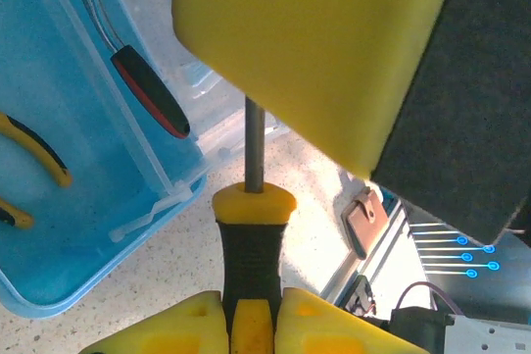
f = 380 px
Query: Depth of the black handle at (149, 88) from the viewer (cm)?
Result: 23.8 centimeters
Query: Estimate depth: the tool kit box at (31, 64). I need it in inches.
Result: 10.7 inches
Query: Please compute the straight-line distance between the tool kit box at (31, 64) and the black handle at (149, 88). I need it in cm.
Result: 10.3 centimeters
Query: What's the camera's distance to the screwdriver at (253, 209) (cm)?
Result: 7.4 centimeters
